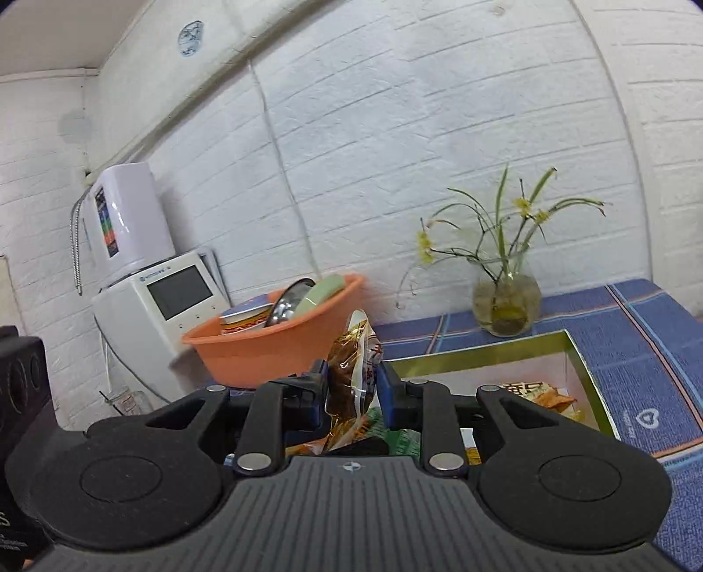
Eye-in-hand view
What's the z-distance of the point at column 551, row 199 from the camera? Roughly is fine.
Roughly 45 centimetres.

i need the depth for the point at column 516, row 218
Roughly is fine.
I'd say 46 centimetres.

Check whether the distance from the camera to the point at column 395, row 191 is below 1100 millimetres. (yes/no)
yes

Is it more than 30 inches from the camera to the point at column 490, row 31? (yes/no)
no

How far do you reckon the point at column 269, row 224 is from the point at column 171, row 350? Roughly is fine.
approx 36 centimetres

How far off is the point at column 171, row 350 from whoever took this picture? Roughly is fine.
Roughly 63 centimetres from the viewpoint.

